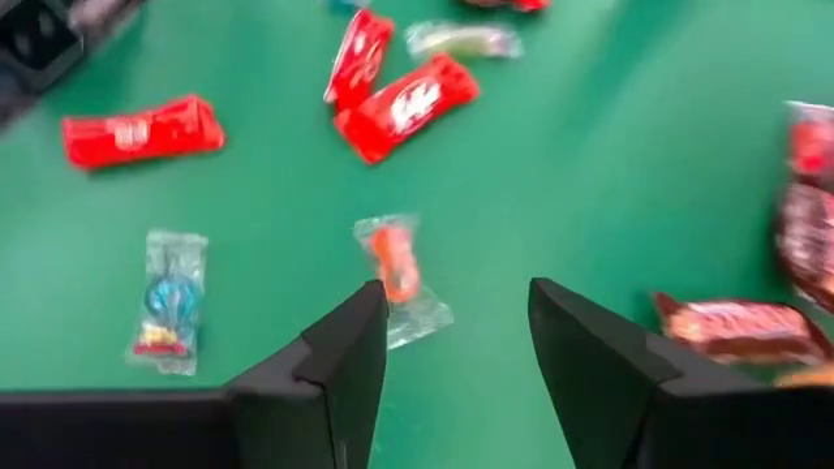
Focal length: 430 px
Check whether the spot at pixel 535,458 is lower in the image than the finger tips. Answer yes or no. Yes.
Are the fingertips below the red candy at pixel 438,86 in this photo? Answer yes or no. Yes.
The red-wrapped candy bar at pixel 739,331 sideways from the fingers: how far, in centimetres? 16.7cm to the right.
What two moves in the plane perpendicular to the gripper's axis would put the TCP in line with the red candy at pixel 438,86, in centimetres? 0.4cm to the right and 4.9cm up.
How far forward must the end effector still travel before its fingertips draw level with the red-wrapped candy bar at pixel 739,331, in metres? About 0.101m.
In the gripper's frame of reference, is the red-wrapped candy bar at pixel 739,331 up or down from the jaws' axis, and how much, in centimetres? 7.5cm down.
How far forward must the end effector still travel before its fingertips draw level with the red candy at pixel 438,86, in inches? About 7.8in.
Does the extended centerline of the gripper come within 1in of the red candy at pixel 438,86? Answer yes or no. No.
